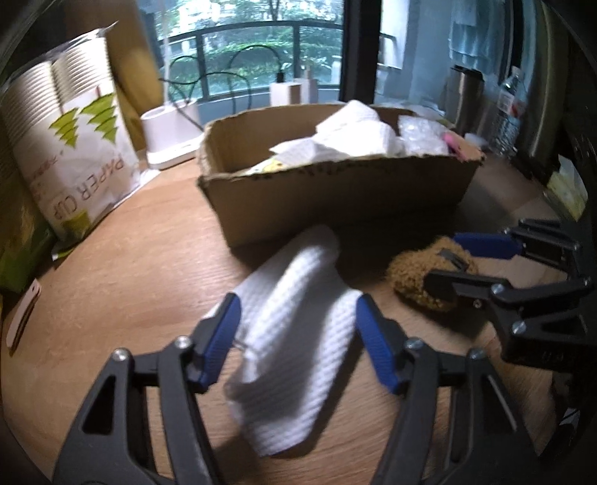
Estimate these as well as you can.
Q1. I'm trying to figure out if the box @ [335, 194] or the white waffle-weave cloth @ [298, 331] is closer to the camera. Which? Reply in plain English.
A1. In this photo, of the box @ [335, 194] and the white waffle-weave cloth @ [298, 331], the one closer to the camera is the white waffle-weave cloth.

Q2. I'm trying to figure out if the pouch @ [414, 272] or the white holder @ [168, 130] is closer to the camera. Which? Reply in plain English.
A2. In this photo, of the pouch @ [414, 272] and the white holder @ [168, 130], the one closer to the camera is the pouch.

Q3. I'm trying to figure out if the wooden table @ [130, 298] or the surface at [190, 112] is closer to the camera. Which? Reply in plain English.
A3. In this photo, of the wooden table @ [130, 298] and the surface at [190, 112], the one closer to the camera is the wooden table @ [130, 298].

